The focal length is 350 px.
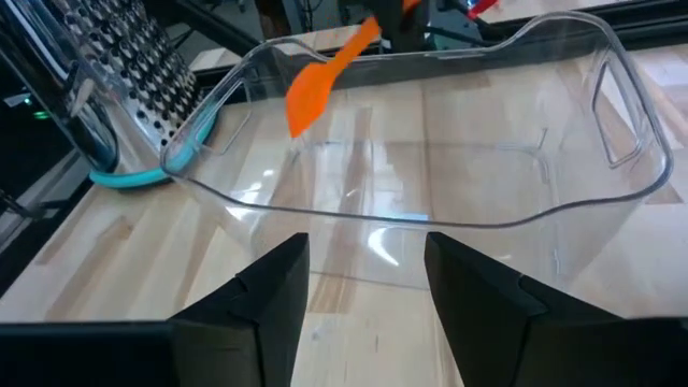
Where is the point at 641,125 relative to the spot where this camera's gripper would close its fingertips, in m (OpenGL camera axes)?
(0.127, 0.049, -0.050)

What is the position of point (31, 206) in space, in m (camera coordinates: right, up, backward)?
(-1.690, -0.085, -1.881)

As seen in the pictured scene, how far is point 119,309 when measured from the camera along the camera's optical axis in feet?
0.879

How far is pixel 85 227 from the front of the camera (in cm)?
34.2

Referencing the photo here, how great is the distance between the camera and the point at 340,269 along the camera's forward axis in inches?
9.86

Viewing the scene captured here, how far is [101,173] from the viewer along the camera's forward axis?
0.356 metres

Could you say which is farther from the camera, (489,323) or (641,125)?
(641,125)

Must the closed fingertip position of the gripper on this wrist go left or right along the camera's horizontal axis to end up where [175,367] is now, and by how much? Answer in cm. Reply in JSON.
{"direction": "left", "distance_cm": 2.8}

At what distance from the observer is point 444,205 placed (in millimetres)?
269

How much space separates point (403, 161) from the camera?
1.021ft

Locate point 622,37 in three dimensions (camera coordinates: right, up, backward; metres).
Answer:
(0.283, 0.155, -0.348)

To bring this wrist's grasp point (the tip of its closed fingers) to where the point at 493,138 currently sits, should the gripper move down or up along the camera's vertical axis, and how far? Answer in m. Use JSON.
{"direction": "up", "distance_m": 0.065}

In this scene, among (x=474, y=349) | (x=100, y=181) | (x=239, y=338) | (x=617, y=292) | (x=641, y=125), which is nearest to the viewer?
(x=239, y=338)

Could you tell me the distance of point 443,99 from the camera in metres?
0.362

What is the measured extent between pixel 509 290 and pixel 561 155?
0.259 meters

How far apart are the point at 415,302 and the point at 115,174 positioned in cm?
31.6

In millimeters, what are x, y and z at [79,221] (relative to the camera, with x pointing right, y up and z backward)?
(-267, -31, -351)

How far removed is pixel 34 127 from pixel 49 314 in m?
0.409

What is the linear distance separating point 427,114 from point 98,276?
333 millimetres

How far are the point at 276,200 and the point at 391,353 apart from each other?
162 millimetres

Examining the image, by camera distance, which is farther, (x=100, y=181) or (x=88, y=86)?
(x=100, y=181)

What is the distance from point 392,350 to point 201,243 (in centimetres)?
18.2

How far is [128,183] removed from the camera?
34.7 cm

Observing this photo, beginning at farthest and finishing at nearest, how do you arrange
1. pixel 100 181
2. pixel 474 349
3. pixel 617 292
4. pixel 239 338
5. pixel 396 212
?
pixel 100 181, pixel 396 212, pixel 617 292, pixel 474 349, pixel 239 338

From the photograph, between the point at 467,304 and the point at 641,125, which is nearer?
the point at 467,304

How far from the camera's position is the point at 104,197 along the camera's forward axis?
1.211 ft

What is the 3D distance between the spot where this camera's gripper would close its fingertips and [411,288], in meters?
0.133
